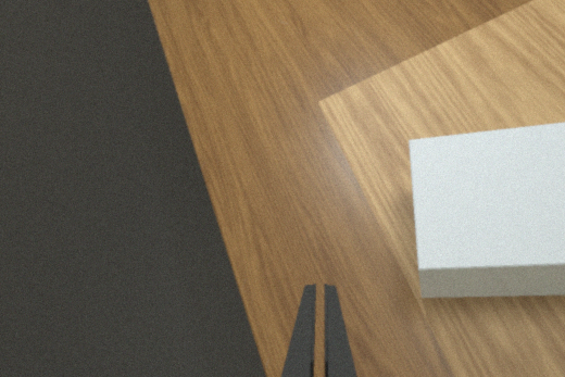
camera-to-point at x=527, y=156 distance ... 243 millimetres.
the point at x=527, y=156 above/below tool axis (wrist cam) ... Up: 8 millimetres.
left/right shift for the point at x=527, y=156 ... Right: 131 millimetres.
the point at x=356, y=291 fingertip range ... 173 millimetres.
